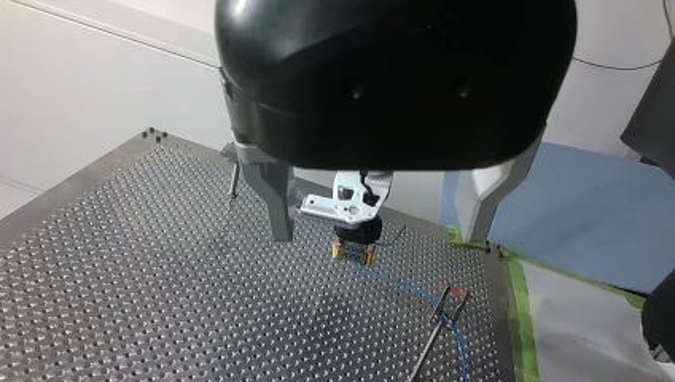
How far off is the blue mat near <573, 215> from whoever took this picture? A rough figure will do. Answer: around 4 feet
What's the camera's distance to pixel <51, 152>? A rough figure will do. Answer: around 6 feet
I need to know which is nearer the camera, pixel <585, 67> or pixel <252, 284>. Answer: pixel <252, 284>
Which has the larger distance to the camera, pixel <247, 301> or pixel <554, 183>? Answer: pixel <554, 183>
